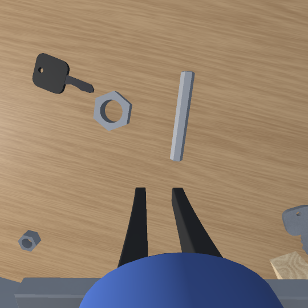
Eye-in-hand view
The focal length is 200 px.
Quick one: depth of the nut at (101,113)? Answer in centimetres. 15 cm
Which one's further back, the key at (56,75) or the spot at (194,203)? the spot at (194,203)
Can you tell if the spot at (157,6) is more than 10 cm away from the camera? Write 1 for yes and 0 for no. 1
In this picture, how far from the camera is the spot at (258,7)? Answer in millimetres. 142 mm
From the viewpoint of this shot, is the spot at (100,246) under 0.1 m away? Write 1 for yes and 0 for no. 0
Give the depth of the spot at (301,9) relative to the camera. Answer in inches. 6 in
